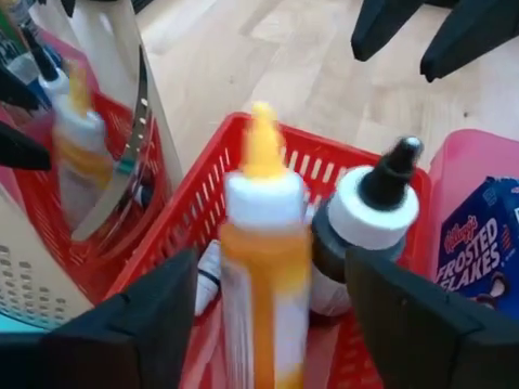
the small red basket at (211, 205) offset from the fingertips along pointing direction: 8.8 centimeters.
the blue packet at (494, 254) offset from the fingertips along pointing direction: 3.7 centimeters.
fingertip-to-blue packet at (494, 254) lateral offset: 10.1 centimeters to the right.
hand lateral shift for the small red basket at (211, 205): 2.5 centimeters to the left.
